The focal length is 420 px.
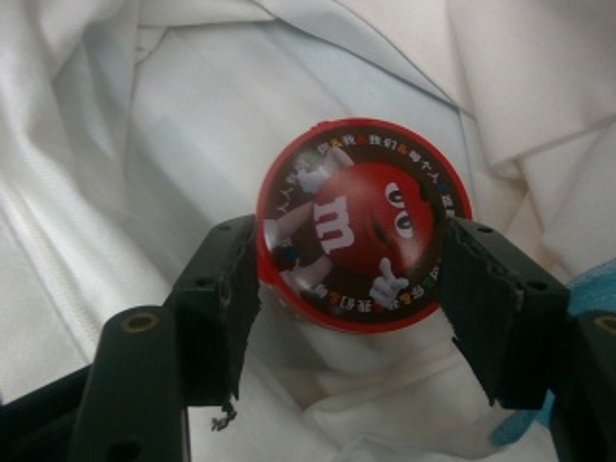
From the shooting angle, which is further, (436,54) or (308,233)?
(436,54)

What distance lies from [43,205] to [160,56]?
11.2cm

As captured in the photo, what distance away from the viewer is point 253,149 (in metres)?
0.203

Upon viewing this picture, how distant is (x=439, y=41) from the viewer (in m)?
0.201

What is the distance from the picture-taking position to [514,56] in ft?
0.565

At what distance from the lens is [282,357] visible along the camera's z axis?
0.182 metres

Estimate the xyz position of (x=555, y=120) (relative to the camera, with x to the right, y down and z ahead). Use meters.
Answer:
(0.097, -0.043, 0.163)

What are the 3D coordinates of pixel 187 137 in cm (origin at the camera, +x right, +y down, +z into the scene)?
(-5.8, -4.5, 20.2)

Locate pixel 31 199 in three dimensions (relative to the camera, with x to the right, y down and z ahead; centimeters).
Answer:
(-8.6, -1.0, 12.8)

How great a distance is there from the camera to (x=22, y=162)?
0.125m

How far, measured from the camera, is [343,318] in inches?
4.79

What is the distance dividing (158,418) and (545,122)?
174 millimetres

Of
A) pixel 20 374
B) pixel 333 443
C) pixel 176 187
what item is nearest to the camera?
pixel 20 374

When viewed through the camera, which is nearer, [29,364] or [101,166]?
[29,364]

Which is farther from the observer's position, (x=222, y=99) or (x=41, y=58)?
(x=222, y=99)

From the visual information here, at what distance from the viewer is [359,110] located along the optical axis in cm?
21.3

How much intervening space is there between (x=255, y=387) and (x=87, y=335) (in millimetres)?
55

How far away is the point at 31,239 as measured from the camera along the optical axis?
13.1cm

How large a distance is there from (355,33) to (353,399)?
165mm

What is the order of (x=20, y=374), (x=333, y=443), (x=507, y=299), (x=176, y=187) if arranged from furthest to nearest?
(x=176, y=187), (x=333, y=443), (x=20, y=374), (x=507, y=299)

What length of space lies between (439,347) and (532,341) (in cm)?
11.4

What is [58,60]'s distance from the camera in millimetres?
146
